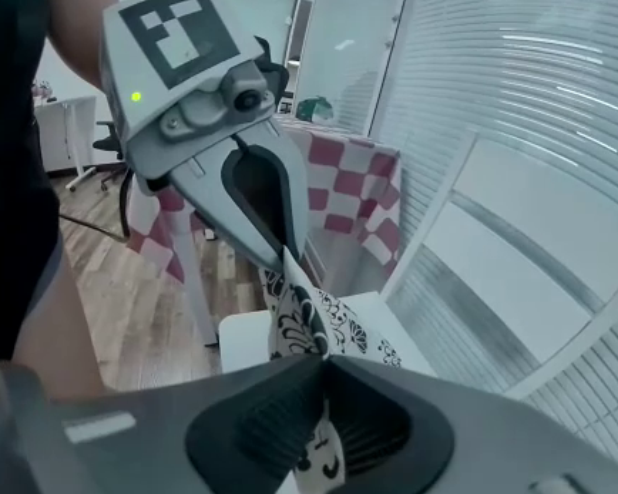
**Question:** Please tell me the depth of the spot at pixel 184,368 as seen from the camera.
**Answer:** About 721 millimetres from the camera.

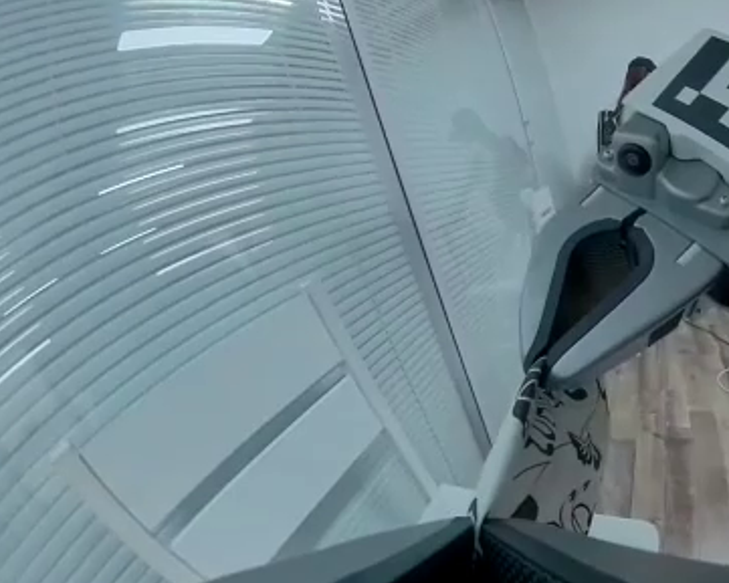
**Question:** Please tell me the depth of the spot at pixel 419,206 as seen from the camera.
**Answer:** About 704 millimetres from the camera.

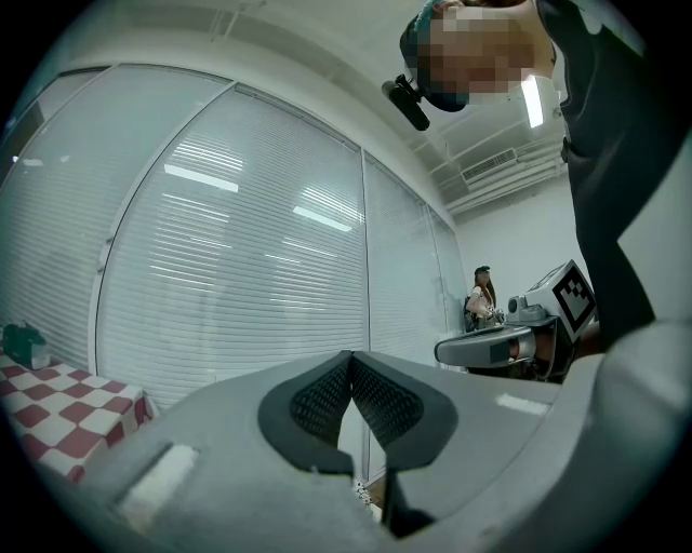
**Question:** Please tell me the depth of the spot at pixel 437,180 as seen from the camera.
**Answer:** About 2492 millimetres from the camera.

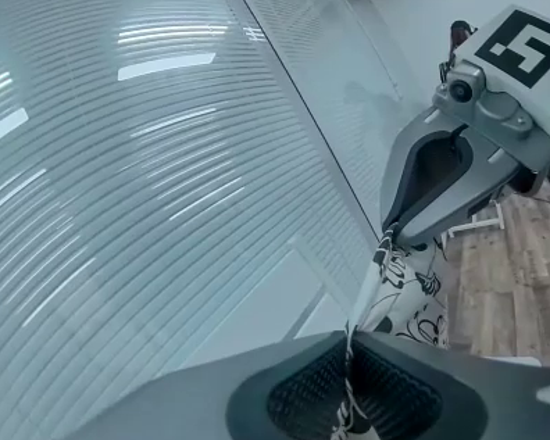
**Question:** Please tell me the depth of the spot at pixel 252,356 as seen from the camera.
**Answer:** About 75 millimetres from the camera.

